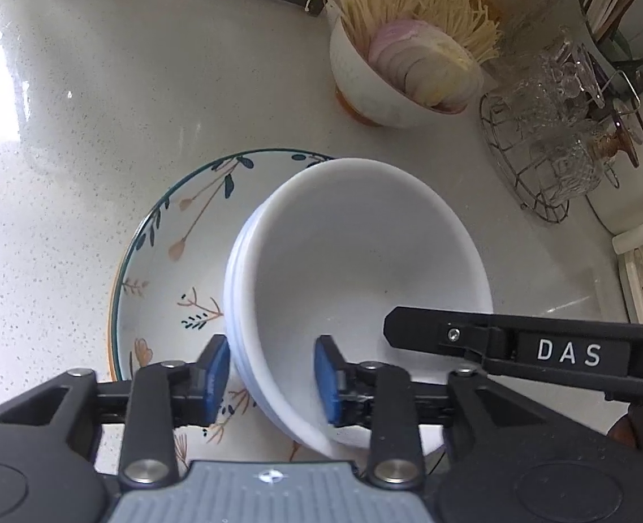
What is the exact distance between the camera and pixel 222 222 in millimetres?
202

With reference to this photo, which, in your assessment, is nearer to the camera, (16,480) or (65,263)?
(16,480)

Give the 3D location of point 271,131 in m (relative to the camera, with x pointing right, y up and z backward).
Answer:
(-0.032, 0.087, -0.274)

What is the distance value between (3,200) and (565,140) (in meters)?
0.433

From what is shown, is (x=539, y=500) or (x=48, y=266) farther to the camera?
(x=48, y=266)

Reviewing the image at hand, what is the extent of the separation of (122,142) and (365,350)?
0.175m

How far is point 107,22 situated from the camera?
0.782ft

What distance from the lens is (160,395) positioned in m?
0.083

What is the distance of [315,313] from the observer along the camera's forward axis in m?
0.180

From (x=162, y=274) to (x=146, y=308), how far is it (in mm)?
18

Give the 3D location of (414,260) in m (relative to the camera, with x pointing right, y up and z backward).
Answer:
(0.042, 0.001, -0.190)

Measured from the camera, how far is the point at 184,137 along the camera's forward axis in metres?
0.240

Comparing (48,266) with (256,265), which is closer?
(256,265)

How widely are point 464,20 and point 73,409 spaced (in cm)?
34.6

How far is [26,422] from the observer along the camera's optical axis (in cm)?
6.8

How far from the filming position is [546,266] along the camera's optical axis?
1.288 feet

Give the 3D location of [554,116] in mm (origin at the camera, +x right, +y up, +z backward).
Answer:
(219, 129, -335)

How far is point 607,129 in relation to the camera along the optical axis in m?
0.307

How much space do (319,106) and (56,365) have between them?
24.7 centimetres

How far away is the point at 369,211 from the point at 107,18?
9.30 inches

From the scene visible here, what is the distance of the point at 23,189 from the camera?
0.182m

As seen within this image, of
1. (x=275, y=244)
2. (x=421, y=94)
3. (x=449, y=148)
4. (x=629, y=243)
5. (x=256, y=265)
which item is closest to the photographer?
(x=256, y=265)

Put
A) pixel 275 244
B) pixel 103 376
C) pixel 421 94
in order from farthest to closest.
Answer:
pixel 421 94
pixel 103 376
pixel 275 244
